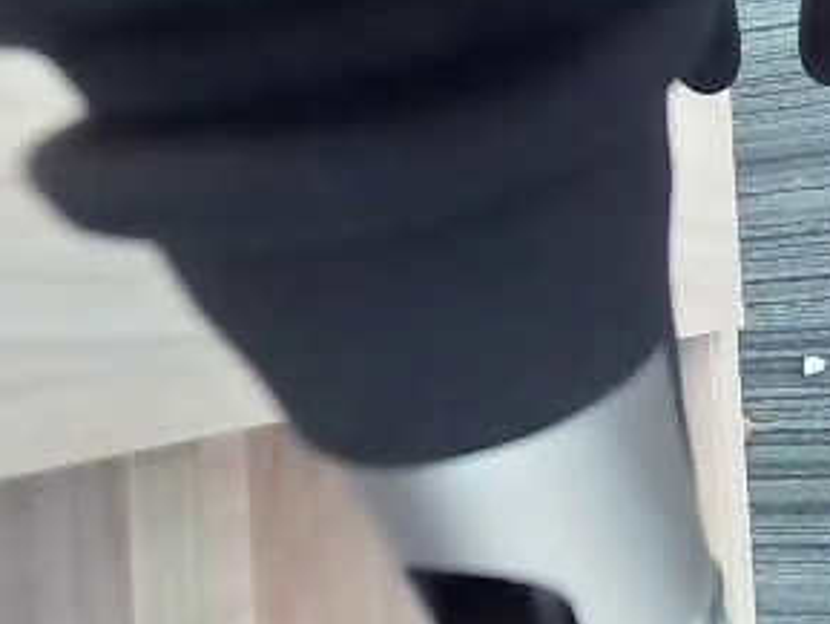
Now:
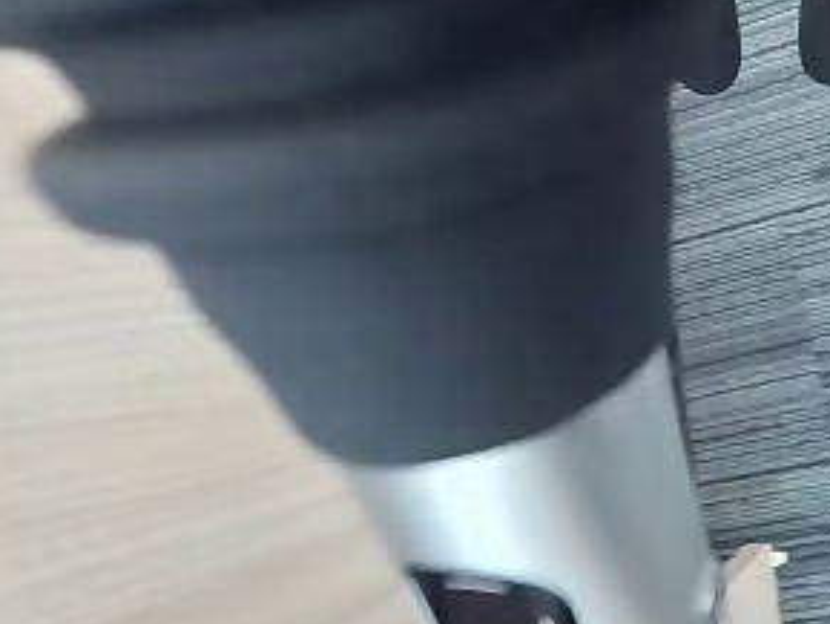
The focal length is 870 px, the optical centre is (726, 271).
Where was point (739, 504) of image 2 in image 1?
[788, 307]
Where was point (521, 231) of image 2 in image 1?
on the gripper
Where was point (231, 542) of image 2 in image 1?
hidden
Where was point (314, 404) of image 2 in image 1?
on the gripper
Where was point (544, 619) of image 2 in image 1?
on the gripper
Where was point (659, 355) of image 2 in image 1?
on the gripper
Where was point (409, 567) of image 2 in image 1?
on the gripper
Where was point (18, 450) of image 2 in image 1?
out of view
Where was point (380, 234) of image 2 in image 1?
on the gripper
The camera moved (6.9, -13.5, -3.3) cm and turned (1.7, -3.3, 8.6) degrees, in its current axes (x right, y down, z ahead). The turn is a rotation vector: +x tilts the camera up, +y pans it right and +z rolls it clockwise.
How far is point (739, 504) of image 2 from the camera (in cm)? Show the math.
In image 1: (788, 307)
Lens distortion: small
Corrected for the turn = (788, 307) rotated by (-1.7, 3.3, -8.6) degrees = (845, 320)
Parallax in y = 320 − 504 = -184 px
Pixels from centre = 320 − 271 = 49 px
Depth = (focal length × move down − pixels from centre × move ahead) ÷ parallax = (870 × (-13.5) − 49 × (-3.3)) ÷ (-184) = (-11745 − (-161.7)) ÷ (-184) = -11583.3 ÷ (-184) = 63.0 cm
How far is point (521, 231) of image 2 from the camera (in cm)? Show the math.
In image 1: it moves with the camera, so can't triangulate
Depth ≈ 5.0 cm
